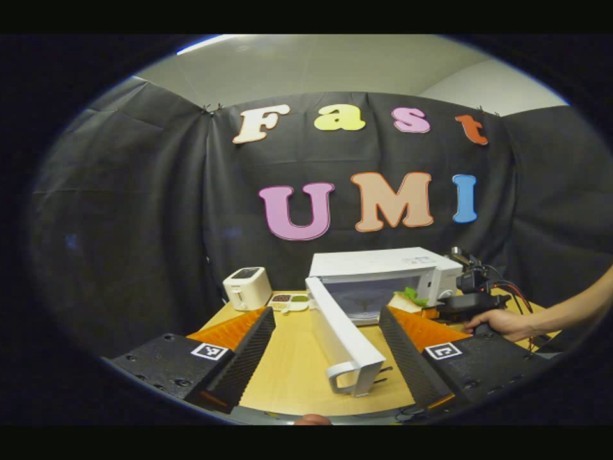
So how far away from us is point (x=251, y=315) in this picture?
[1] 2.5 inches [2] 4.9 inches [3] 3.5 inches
2
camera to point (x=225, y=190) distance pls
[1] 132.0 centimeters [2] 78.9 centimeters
2
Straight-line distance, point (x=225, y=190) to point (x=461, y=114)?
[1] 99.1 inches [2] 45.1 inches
2
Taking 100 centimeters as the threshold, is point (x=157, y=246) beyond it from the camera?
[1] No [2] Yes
1
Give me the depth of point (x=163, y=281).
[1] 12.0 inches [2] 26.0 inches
2
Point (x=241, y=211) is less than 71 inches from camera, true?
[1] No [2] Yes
2
